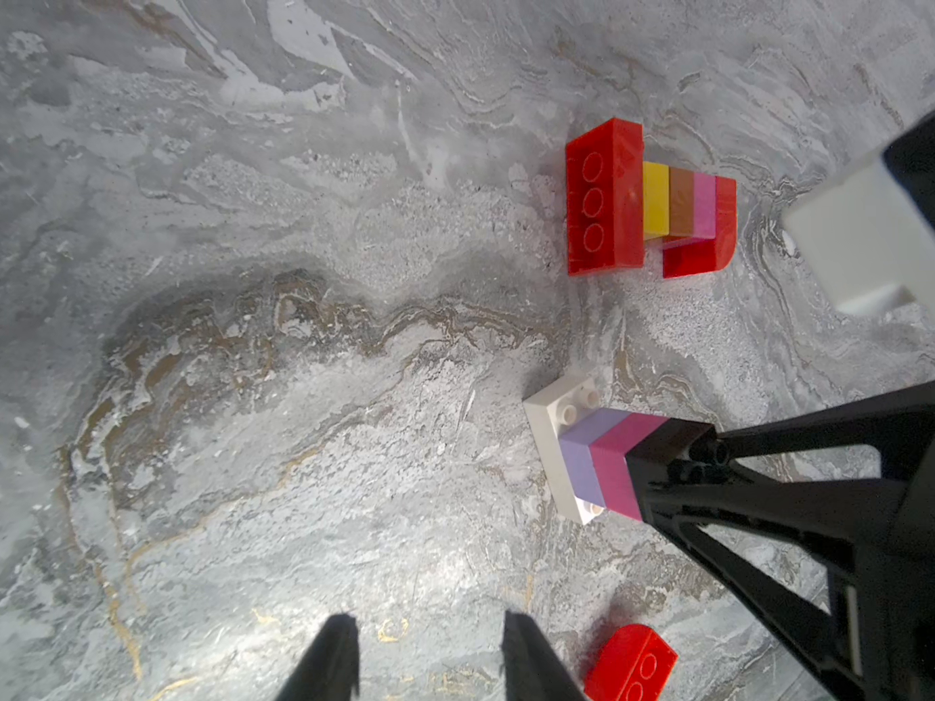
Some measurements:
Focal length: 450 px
### Which way must the yellow brick at x=653, y=170 move, left or right in the image, to line up with the gripper?
left

### To line up with the lilac brick at x=585, y=432, does the gripper go right or left?
right

### Up or down: where is the lilac brick at x=585, y=432 in the image relative to the yellow brick at x=653, y=170?
down

